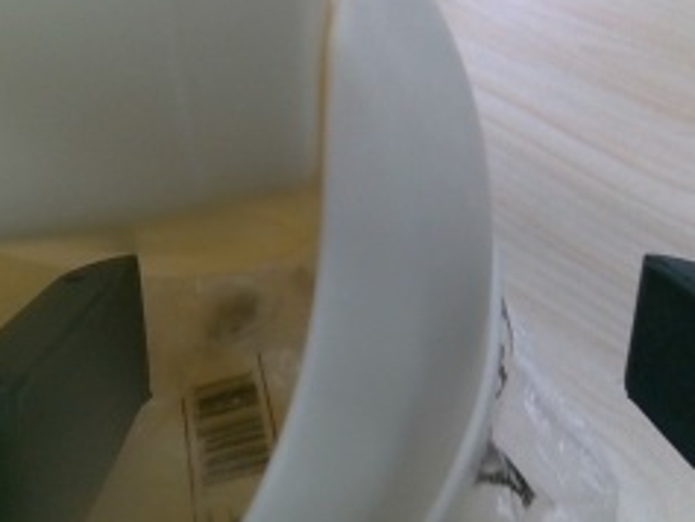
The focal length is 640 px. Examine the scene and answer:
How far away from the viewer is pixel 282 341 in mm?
221

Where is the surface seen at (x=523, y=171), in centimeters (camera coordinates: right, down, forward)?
(7.3, -3.7, 26.6)

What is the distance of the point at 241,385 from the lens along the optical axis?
0.215 metres

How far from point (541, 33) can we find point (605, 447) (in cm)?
20.2

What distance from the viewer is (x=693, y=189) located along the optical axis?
25.3 centimetres

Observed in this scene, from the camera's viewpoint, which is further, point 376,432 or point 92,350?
point 92,350

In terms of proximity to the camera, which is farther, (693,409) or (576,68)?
(576,68)

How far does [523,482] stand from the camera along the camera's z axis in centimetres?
10.3

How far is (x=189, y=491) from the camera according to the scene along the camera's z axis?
0.199 meters

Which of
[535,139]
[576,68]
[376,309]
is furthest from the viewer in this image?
[576,68]

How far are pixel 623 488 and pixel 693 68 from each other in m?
0.197

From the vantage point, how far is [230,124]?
0.159ft

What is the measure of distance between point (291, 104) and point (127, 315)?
54 mm

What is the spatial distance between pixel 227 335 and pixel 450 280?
168 millimetres

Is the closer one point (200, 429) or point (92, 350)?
point (92, 350)

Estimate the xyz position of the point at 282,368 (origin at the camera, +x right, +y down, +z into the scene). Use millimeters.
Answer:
(-22, 36, 217)

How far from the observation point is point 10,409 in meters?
0.062

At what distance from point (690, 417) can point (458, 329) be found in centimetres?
4.0

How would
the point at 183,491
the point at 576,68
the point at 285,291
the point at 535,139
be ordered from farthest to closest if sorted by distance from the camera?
the point at 576,68, the point at 535,139, the point at 285,291, the point at 183,491

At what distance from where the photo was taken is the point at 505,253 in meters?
0.245

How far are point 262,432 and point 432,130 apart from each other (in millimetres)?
162

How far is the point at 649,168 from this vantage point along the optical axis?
0.261 m

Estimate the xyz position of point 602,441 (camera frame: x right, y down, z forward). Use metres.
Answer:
(0.080, 0.057, 0.204)
